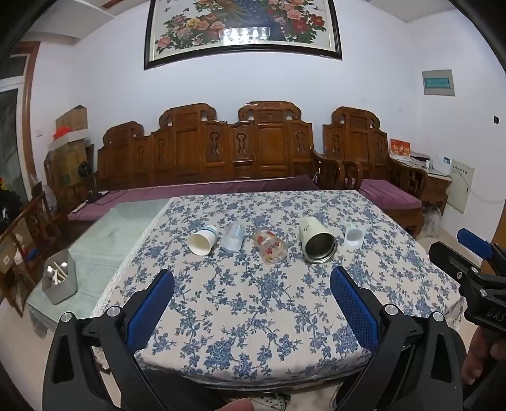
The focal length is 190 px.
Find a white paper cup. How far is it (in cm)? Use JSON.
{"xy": [202, 241], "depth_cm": 51.4}
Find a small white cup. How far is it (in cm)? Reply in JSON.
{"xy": [353, 238], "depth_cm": 52.4}
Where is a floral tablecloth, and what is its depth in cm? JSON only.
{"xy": [253, 316], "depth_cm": 34.5}
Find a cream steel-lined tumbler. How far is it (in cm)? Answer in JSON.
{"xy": [317, 240], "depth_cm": 47.6}
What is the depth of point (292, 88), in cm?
136.2
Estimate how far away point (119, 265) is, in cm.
47.4
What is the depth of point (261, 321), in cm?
33.6
